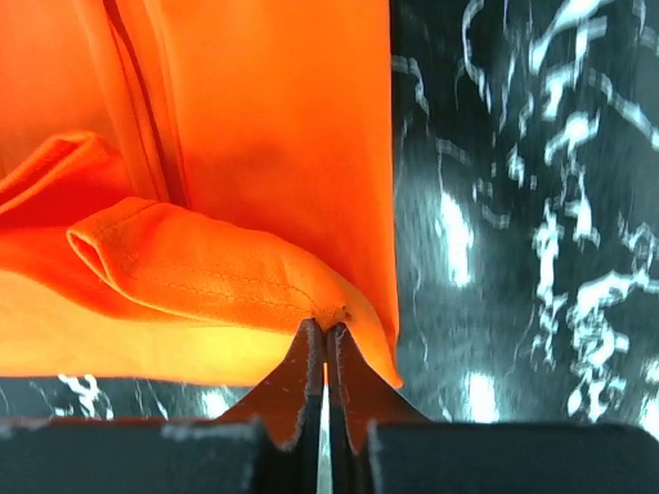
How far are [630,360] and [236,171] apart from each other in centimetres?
21.1

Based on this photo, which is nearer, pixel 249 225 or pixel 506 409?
pixel 249 225

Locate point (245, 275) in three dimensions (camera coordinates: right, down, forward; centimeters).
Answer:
(-2.7, 0.9, 16.1)

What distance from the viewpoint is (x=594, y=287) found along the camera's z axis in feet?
0.76

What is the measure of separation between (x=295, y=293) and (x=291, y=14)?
10.7 centimetres

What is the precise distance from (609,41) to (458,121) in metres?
0.06

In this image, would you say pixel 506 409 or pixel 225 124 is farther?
pixel 506 409

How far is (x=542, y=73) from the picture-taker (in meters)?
0.20

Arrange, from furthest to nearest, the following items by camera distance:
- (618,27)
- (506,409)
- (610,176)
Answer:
(506,409)
(610,176)
(618,27)

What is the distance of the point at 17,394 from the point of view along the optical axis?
13.31 inches

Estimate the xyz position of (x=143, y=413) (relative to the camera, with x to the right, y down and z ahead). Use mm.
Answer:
(-122, 109, 325)

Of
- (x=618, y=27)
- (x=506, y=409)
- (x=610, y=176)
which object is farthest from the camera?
(x=506, y=409)

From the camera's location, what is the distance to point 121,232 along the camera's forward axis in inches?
6.50

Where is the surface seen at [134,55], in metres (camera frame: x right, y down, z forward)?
(-0.080, -0.078, 0.209)

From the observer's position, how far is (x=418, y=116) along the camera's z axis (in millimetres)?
212

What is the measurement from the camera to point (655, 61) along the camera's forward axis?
0.19 metres

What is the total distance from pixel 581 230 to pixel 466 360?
88 mm

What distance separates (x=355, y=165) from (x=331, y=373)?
0.12m

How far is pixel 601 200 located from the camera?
0.703ft

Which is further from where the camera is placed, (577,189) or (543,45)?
(577,189)

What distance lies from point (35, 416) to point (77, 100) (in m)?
0.24

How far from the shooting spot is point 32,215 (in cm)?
18.4

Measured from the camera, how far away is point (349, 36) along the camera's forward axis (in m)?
0.19
